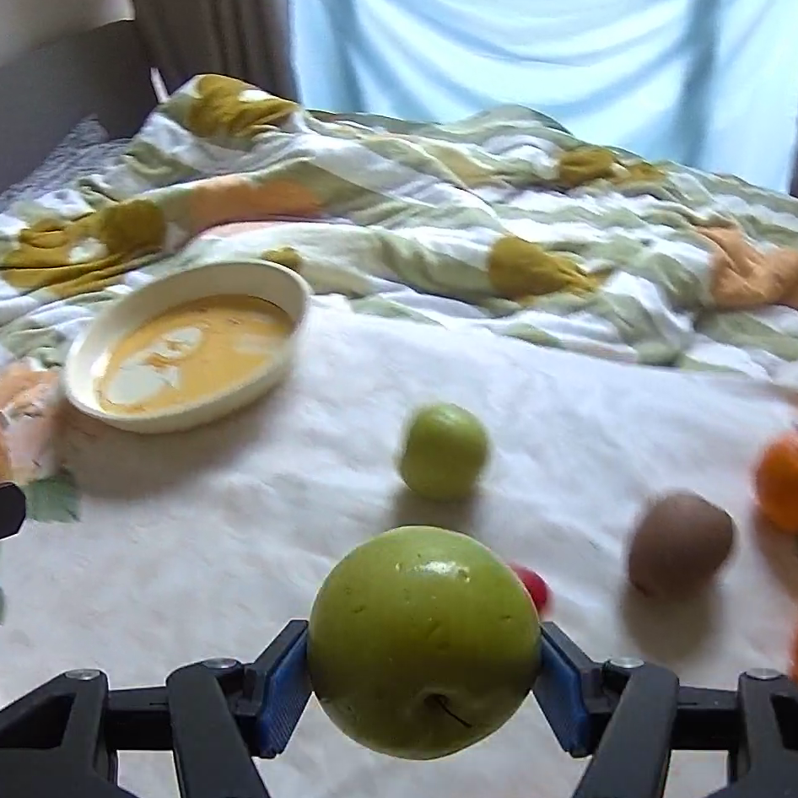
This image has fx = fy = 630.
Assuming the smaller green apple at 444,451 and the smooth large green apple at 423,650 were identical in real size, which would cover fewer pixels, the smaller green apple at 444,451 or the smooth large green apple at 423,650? The smaller green apple
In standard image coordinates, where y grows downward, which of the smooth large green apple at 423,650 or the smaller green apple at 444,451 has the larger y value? The smooth large green apple
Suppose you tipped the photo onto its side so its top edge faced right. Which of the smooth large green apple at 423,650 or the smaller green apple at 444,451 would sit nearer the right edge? The smaller green apple
